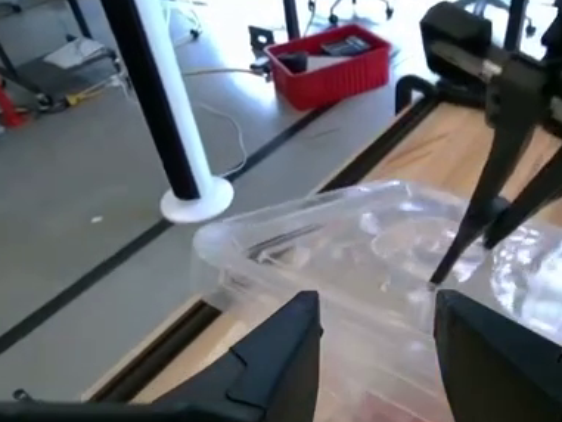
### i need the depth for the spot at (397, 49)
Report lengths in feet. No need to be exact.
Approx. 10 ft

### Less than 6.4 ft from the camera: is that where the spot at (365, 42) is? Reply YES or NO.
NO

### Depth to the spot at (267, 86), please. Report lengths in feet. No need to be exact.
Approx. 10 ft

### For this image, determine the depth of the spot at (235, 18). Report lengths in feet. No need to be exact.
Approx. 13 ft

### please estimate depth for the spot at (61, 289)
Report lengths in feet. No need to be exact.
Approx. 6 ft

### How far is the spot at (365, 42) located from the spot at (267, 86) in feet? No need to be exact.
Approx. 2 ft

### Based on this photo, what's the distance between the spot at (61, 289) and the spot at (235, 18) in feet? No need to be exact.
Approx. 10 ft

